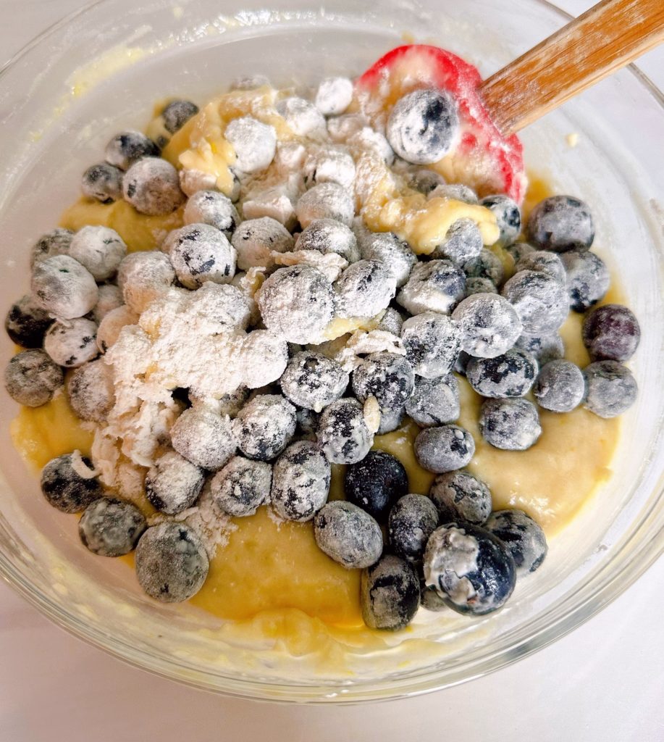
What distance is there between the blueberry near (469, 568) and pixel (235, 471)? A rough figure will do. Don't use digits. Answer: five centimetres
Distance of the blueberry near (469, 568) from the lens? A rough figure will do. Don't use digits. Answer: thirteen centimetres
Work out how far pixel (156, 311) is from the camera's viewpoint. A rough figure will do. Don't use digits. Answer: fourteen centimetres
